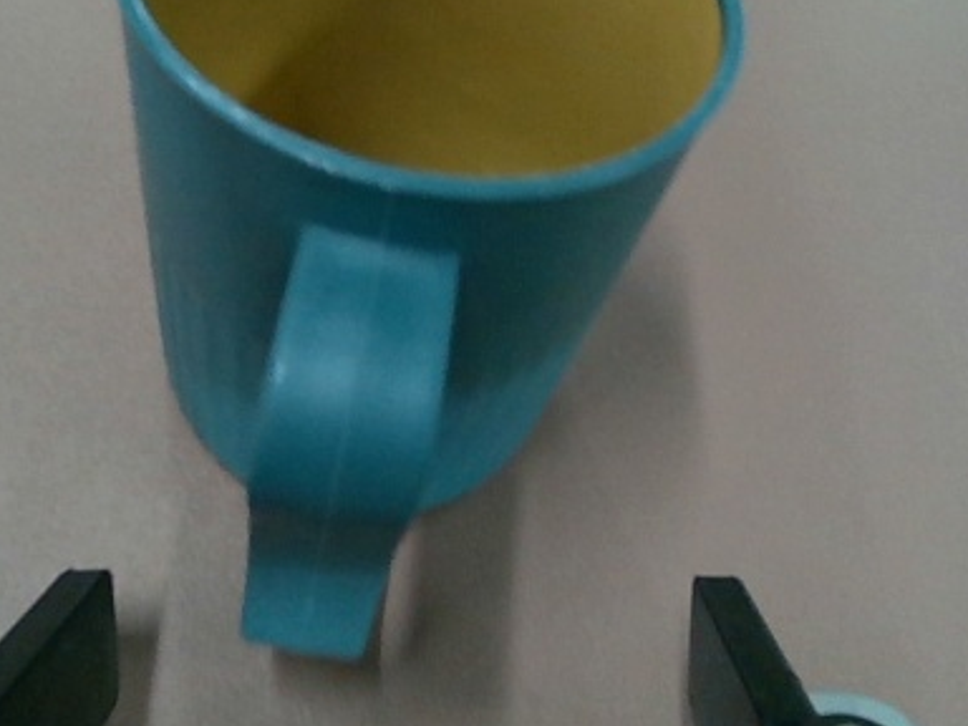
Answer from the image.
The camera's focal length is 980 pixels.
Question: Sorting by position in the frame with the lowest in the image listed first, which of the cup @ (437, 36) or the handle @ (351, 402) comes first?
Answer: the handle

Question: If pixels are streamed from the bottom row upward, does the handle @ (351, 402) arrive before the cup @ (437, 36)?
Answer: yes

